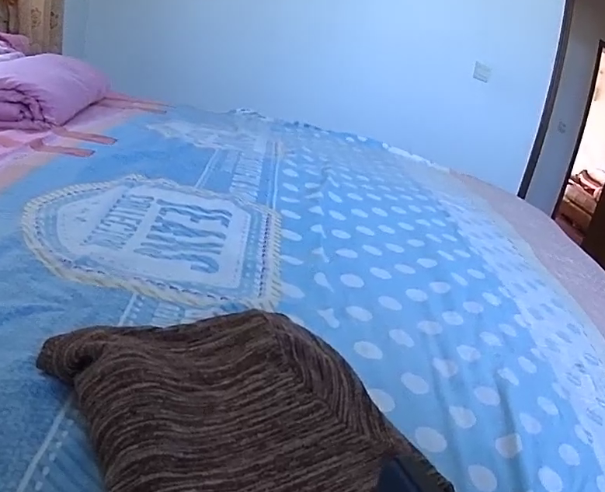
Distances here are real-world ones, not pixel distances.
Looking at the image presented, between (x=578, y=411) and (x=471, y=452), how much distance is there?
0.209 meters

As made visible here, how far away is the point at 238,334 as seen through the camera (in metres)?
0.343

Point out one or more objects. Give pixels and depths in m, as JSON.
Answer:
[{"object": "bed", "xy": [501, 260], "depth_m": 0.820}]

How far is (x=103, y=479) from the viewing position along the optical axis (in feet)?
0.699

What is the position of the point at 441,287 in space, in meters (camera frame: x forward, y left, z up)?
(0.640, -0.195, -0.050)

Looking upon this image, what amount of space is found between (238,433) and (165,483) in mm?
67

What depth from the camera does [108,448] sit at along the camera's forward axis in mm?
217

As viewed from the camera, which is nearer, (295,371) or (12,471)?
(12,471)

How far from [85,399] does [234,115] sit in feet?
4.255

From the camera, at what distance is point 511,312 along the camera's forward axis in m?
0.629

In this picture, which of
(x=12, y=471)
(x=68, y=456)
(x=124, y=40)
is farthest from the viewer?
(x=124, y=40)

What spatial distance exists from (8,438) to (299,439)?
0.180 metres

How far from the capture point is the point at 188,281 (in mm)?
462

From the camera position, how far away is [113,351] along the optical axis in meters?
0.259

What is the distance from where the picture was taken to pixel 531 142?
2.449 m

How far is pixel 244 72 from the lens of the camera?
227.3 centimetres

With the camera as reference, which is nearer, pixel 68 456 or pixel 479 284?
pixel 68 456

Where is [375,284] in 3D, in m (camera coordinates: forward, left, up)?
(0.591, -0.092, -0.046)
